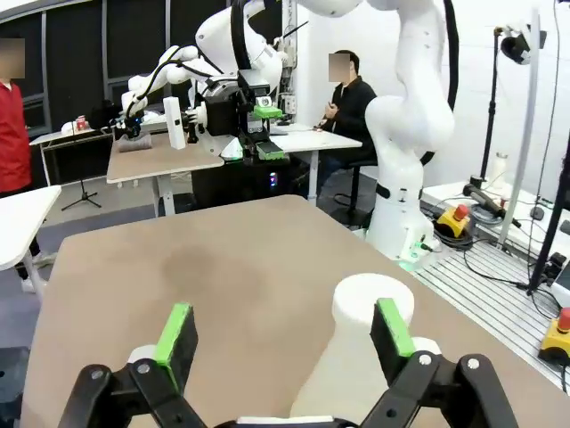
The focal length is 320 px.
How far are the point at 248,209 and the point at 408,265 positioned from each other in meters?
0.412

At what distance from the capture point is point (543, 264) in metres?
0.529

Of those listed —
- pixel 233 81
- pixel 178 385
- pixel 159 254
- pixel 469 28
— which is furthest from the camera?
pixel 469 28

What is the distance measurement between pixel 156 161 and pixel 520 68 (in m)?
2.574

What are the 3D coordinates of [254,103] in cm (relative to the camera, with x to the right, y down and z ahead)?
(-3.6, -14.1, 37.3)

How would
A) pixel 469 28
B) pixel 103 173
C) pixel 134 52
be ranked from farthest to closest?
pixel 103 173
pixel 134 52
pixel 469 28

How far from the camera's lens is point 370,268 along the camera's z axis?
524 millimetres

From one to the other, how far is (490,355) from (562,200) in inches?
15.14

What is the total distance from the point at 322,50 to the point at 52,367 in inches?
170.42

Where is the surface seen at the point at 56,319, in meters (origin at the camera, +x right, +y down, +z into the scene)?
(-0.340, 0.149, 0.381)

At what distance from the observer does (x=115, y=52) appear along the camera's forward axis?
3309 mm

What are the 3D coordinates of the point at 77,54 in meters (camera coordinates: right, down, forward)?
(-2.555, -2.037, 3.022)

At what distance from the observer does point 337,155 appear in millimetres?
2274

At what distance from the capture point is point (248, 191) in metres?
1.950

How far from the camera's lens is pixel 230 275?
507 mm

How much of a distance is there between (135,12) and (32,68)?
4.926 ft

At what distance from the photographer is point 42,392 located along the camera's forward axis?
261 mm

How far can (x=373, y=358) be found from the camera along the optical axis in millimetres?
183

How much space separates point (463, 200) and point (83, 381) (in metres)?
1.175

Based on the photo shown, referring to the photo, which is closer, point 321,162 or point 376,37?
point 321,162

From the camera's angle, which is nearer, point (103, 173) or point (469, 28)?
point (469, 28)

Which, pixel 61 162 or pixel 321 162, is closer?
pixel 321 162

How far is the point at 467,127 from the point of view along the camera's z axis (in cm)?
235.0
